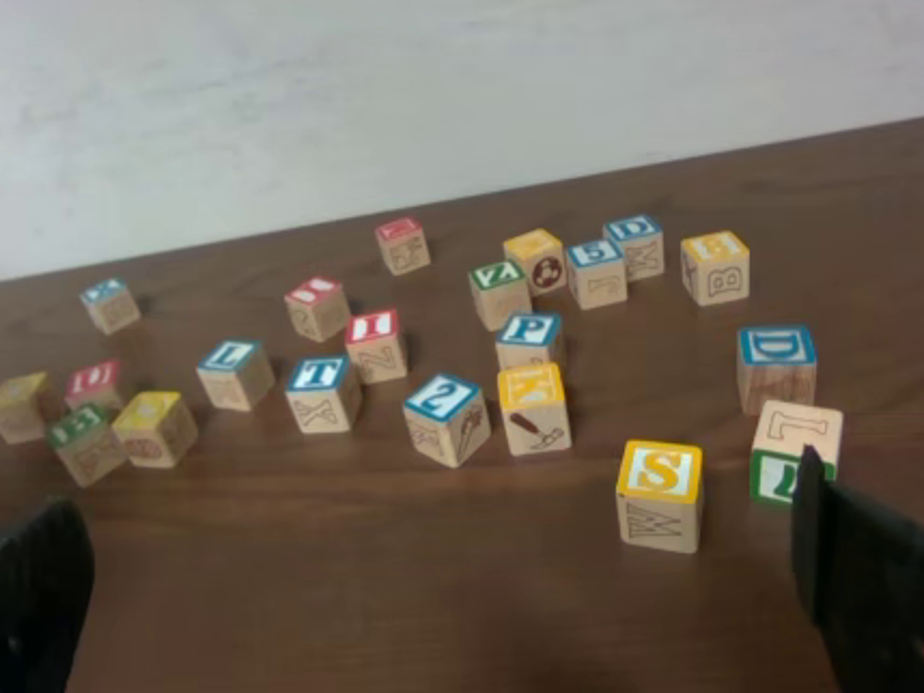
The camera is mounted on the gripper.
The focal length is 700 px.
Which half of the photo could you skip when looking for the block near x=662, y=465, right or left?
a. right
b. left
b
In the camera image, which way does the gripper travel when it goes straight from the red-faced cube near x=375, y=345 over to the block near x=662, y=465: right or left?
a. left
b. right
b
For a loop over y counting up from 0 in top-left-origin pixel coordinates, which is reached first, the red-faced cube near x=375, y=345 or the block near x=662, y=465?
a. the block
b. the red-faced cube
b
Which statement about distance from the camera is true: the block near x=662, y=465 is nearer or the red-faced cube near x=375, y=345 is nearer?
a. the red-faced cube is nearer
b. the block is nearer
b
